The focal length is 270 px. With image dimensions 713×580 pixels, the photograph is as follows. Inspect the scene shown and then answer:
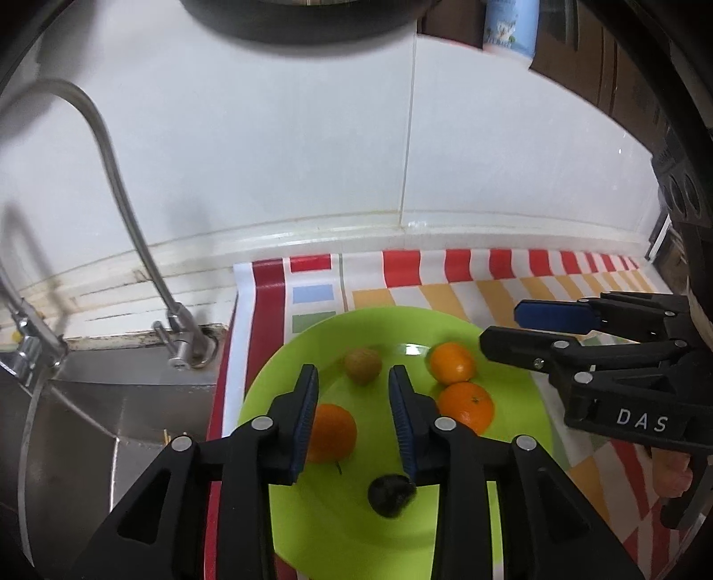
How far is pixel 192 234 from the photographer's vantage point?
247mm

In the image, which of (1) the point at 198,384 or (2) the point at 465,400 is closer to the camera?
(2) the point at 465,400

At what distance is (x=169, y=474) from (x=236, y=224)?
24.8cm

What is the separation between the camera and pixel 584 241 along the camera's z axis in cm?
31.9

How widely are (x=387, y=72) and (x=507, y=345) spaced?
0.740 ft

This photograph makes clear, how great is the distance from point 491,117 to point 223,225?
0.30 m

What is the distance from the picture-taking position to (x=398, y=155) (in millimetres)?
229

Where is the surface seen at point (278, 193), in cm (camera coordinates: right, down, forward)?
(-7.1, -10.4, 23.8)

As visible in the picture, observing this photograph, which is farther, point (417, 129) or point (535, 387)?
point (417, 129)

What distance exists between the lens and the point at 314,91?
175mm

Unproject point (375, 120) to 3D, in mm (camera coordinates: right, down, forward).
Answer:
(20, -160, 201)

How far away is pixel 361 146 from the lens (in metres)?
0.22

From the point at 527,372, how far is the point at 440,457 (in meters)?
0.17

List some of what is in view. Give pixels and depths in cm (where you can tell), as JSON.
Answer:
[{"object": "sink", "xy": [89, 424]}, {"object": "small dark fruit", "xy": [390, 490], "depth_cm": 12.5}, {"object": "brown fruit", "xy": [363, 366], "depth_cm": 19.1}]

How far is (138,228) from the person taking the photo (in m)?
0.14

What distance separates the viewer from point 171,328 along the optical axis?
19.9cm

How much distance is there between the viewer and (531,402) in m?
0.17

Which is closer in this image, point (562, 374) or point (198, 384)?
point (562, 374)
